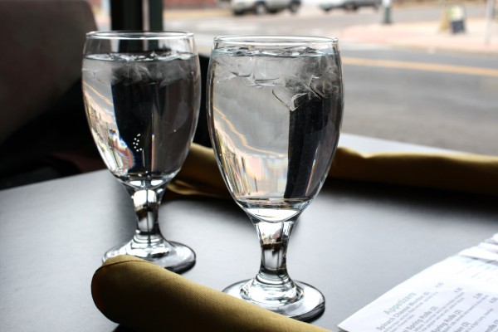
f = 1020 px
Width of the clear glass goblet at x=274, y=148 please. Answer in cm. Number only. 7.3
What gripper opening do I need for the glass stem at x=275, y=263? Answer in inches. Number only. 0.6
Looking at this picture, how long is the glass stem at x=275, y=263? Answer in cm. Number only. 5.0
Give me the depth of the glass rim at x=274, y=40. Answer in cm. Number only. 60.9
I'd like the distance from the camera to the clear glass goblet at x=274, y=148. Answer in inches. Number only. 23.8
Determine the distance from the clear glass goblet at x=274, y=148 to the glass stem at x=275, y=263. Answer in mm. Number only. 88
